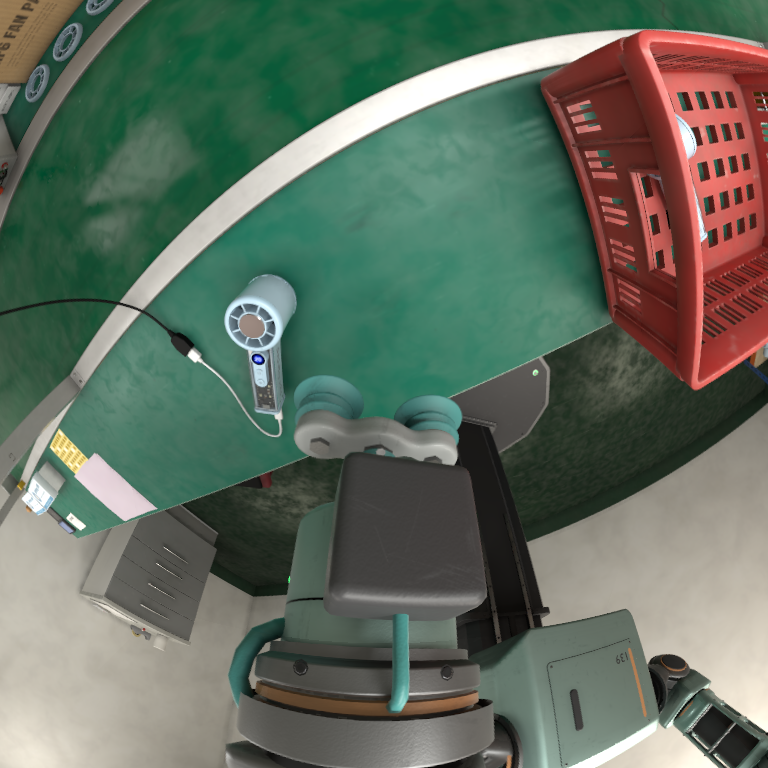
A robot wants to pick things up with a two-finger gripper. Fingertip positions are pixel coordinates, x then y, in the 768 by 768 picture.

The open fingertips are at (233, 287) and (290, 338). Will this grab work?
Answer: Yes

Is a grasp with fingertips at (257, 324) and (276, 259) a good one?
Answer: No

